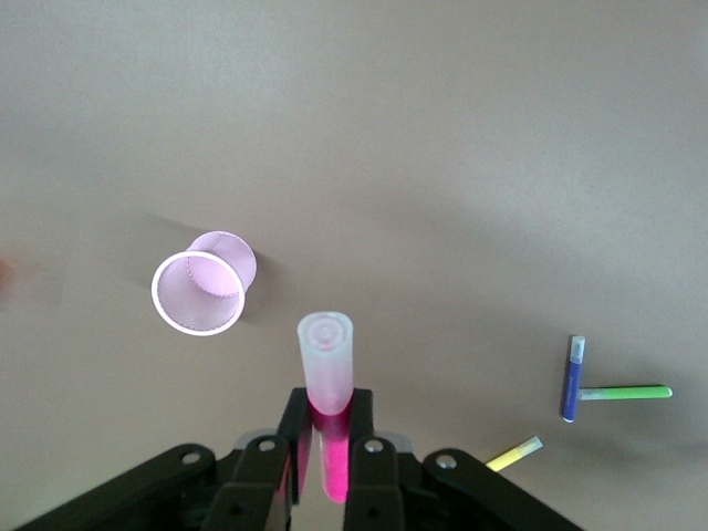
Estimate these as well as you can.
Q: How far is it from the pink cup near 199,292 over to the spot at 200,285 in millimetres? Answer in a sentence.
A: From the pink cup near 199,292 to the spot at 200,285 it is 11 mm.
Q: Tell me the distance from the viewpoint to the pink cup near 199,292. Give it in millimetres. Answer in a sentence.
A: The image puts the pink cup near 199,292 at a depth of 502 mm.
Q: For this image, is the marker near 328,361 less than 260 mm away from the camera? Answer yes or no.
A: Yes
